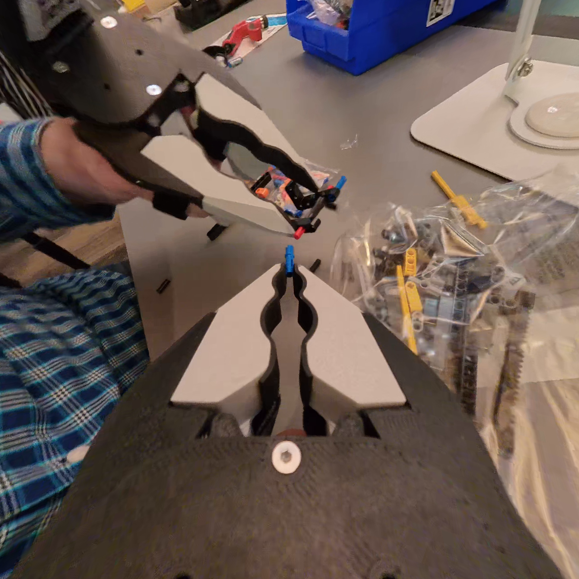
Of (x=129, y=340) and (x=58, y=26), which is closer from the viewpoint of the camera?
(x=58, y=26)

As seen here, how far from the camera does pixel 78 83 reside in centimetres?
12.8

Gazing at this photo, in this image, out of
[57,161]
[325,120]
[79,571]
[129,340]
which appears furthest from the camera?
[325,120]

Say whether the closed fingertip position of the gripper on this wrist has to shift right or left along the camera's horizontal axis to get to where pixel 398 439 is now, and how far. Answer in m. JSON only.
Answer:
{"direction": "right", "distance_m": 0.025}

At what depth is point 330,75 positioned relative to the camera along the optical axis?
391 mm

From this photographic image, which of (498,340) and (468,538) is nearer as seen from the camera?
(468,538)

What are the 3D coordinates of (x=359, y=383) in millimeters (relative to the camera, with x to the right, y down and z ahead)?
(20, 27, 69)

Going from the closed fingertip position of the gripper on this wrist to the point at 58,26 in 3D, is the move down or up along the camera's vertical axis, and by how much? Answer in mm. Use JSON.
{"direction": "up", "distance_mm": 117}

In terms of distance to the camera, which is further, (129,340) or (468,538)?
(129,340)

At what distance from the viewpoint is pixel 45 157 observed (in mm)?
173

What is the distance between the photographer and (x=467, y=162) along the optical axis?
0.234 metres

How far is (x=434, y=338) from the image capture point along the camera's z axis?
0.528 ft

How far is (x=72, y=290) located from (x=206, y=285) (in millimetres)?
173

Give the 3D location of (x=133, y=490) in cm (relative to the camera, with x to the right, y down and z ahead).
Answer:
(-2.9, 3.7, 4.5)

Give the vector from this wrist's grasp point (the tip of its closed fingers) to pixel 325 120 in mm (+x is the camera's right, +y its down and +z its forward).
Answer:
(49, -217, 181)

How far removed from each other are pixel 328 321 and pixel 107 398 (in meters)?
0.174

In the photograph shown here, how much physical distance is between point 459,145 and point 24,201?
385 millimetres

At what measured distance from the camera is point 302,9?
0.421m

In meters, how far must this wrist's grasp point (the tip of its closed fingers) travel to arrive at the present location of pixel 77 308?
0.252

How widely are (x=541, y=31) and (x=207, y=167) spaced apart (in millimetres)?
466

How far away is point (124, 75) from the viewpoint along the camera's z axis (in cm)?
13.6

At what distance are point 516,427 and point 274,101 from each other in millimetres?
490

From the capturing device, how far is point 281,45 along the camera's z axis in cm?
51.8

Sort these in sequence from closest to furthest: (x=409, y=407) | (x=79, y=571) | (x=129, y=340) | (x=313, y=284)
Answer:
(x=79, y=571), (x=409, y=407), (x=313, y=284), (x=129, y=340)

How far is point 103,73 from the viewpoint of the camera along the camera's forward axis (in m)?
0.133

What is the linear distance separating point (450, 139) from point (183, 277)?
31.3 cm

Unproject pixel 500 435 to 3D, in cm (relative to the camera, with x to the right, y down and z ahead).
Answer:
(11.4, 7.9, 13.1)
